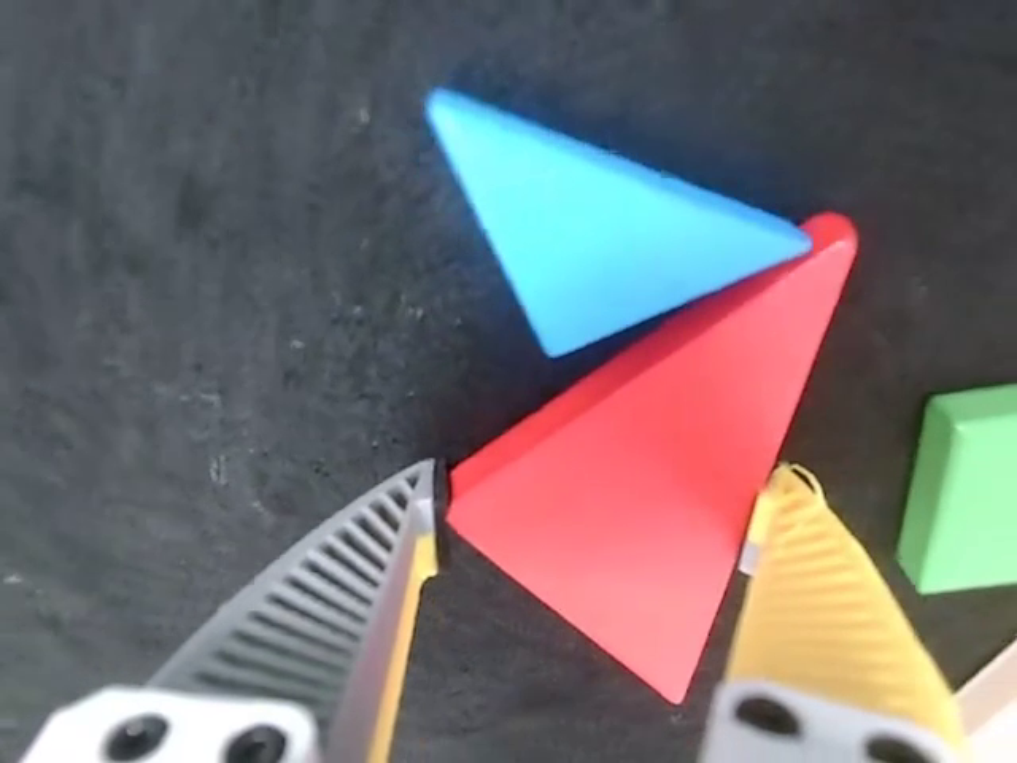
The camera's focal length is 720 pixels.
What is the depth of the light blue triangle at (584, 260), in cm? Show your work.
Physical span: about 2.5 cm
Opposite edges: (548, 356), (624, 160)
Span in the image = sqrt((624 - 548)^2 + (356 - 160)^2) = 210 px
Depth = focal length * physical span / span in the image = 720 * 2.5 / 210 = 8.6 cm
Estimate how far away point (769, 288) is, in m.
0.087
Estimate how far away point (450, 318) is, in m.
0.094
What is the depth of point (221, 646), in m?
0.085
